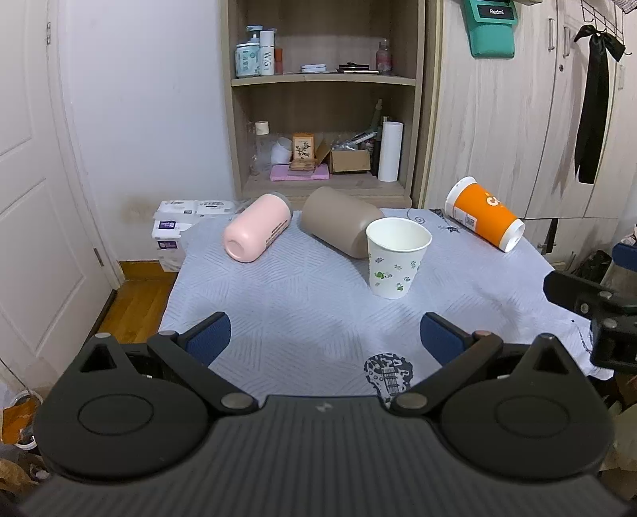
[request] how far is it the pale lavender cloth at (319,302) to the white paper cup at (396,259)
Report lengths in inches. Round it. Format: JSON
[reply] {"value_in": 4}
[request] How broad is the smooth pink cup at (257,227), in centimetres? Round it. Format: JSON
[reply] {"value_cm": 6}
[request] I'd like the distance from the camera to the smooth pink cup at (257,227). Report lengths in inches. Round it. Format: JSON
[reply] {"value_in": 15}
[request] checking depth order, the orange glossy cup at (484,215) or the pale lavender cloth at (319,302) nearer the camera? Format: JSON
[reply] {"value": "pale lavender cloth"}
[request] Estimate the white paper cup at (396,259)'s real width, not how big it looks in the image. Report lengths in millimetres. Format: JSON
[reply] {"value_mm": 61}
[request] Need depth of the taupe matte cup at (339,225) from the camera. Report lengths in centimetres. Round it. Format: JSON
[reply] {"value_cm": 39}
